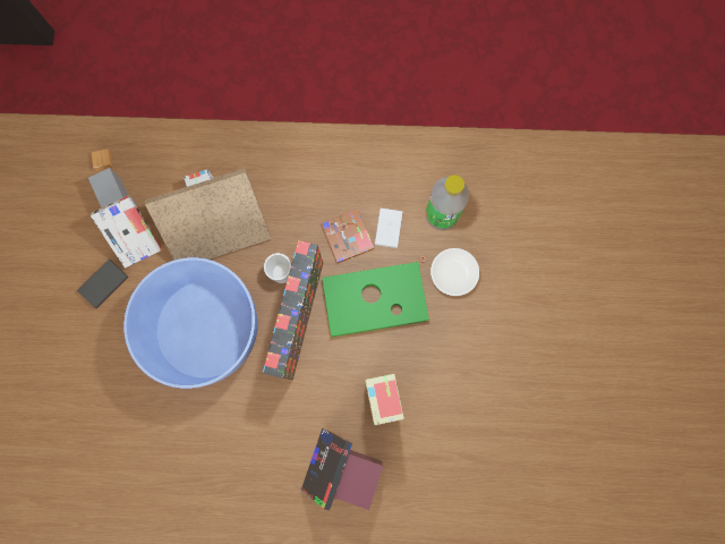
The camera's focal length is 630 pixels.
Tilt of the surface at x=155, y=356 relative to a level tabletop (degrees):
79°
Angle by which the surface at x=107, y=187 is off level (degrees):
0°
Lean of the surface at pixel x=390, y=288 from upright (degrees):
90°
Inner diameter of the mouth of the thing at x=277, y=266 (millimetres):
41 mm
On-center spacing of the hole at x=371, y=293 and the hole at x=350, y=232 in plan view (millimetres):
118 mm
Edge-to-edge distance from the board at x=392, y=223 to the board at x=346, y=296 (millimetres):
34 mm
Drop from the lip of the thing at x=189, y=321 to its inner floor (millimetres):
106 mm
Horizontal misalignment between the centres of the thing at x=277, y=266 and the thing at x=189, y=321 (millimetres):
164 mm
